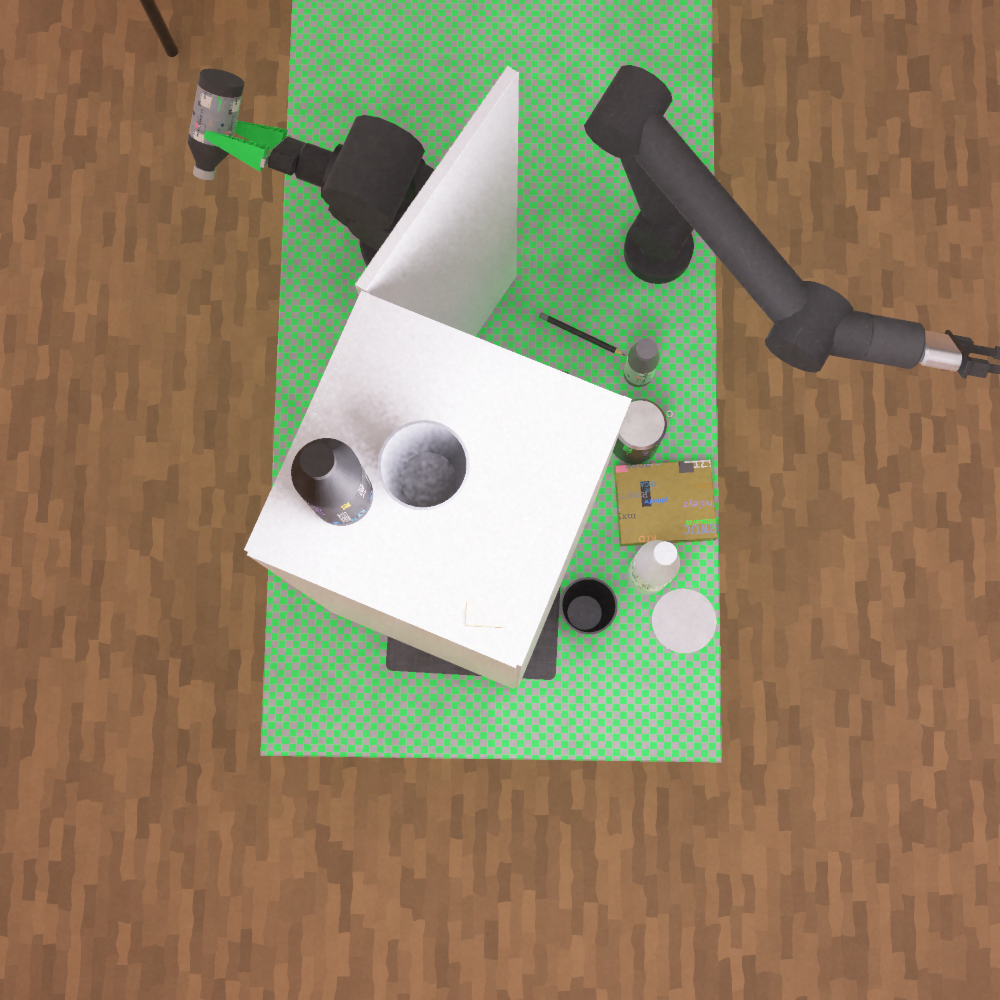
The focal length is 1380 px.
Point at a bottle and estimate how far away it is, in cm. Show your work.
Position in the image: (213, 118)
Edges: (203, 179), (223, 71)
Apparent span = √((223 − 203)² + (179 − 71)²) = 110 px
True span ≈ 15.3 cm
Distance = focal length × true span / apparent span = 1380 × 15.3 / 110 = 191.9 cm
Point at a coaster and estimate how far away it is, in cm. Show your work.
Position in the image: (684, 621)
Edges: (652, 621), (715, 621)
Apparent span = 715 − 652 = 63 px
True span ≈ 9.1 cm
Distance = focal length × true span / apparent span = 1380 × 9.1 / 63 = 199.3 cm
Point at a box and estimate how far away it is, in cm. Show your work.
Position in the image: (665, 502)
Edges: (617, 506), (713, 499)
Apparent span = √((713 − 617)² + (506 − 499)²) = 96 px
True span ≈ 13.9 cm
Distance = focal length × true span / apparent span = 1380 × 13.9 / 96 = 199.8 cm
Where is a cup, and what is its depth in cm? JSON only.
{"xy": [588, 605], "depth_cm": 199.2}
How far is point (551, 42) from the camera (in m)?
2.14
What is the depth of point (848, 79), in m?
3.03
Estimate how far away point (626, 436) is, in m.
1.92
